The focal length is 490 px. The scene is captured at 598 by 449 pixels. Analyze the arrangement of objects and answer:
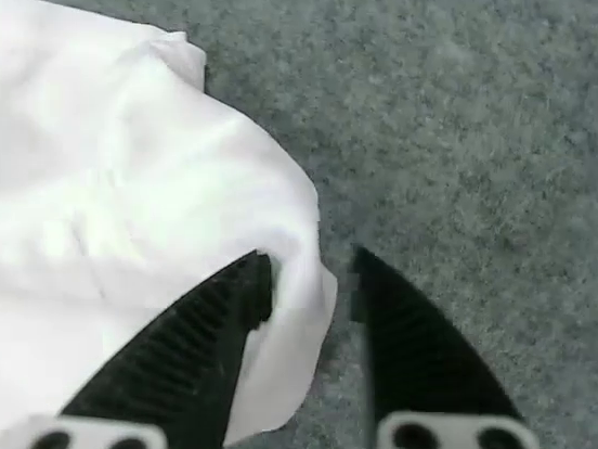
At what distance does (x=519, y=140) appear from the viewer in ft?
0.722

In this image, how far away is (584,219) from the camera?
0.231m

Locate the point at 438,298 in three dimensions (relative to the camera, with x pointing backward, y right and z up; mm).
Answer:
(-220, 61, -33)

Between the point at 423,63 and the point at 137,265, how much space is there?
0.466ft

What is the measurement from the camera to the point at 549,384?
23.6 centimetres

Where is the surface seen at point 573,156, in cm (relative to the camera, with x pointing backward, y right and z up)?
(-22.6, 12.3, 3.1)

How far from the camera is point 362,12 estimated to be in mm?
202

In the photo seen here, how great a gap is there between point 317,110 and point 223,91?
1.54 inches

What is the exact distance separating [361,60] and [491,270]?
109 millimetres

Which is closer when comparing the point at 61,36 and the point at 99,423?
the point at 99,423

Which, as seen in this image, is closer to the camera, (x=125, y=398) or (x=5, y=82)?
(x=125, y=398)

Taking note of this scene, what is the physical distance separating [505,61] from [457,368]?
168 mm

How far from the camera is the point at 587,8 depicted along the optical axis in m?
0.221

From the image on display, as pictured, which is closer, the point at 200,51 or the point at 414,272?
the point at 200,51

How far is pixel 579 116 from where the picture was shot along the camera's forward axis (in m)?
0.224

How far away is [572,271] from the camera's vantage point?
23.2 centimetres

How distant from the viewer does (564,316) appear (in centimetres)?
23.4
